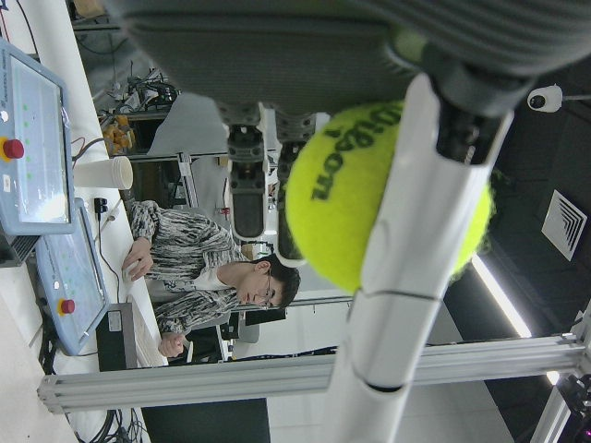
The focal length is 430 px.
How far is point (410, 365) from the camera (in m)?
0.11
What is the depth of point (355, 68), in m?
0.10
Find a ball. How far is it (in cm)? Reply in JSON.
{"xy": [339, 174], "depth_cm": 10.7}
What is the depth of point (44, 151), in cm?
73.9
